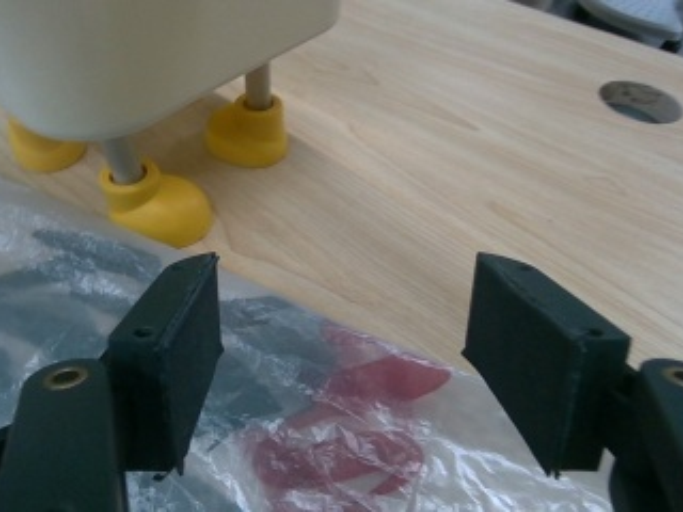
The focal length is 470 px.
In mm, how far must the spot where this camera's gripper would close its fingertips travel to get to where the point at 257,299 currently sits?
65

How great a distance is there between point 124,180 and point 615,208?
235 millimetres

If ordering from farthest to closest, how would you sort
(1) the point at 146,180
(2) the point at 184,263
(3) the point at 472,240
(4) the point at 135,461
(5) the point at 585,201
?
(5) the point at 585,201 > (3) the point at 472,240 > (1) the point at 146,180 > (2) the point at 184,263 > (4) the point at 135,461

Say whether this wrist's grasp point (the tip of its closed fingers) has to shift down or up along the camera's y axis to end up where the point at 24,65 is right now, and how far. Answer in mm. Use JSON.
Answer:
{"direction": "up", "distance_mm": 58}

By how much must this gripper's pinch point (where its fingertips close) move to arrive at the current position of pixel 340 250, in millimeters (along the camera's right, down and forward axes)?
(-1, -9, 99)

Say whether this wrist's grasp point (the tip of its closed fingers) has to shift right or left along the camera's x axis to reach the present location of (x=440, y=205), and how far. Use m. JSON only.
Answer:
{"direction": "right", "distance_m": 0.049}

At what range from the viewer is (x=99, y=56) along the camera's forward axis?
0.118 meters

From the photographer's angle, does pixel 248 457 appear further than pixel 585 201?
No

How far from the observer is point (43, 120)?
0.422 ft

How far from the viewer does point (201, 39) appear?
139mm

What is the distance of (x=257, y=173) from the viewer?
0.239 meters

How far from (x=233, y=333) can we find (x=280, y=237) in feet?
0.195

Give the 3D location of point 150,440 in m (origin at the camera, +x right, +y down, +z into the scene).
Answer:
(-0.029, 0.028, 0.069)

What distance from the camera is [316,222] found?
22.1cm

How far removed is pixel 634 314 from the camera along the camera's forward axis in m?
0.203

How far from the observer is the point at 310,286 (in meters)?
0.197

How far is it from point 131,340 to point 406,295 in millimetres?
145

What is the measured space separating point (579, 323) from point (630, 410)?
0.045ft

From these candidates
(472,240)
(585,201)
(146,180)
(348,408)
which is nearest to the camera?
(348,408)

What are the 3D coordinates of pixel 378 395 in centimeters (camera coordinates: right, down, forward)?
(1.2, 4.8, 16.0)

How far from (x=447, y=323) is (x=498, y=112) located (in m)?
0.161

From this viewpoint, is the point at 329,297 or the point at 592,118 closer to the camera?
the point at 329,297

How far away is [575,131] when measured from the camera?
0.936 ft

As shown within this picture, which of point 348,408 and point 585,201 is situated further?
point 585,201

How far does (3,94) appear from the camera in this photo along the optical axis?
0.427 ft

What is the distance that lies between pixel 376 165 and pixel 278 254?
0.080m

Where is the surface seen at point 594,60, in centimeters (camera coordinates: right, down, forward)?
(18.0, -14.0, 34.4)
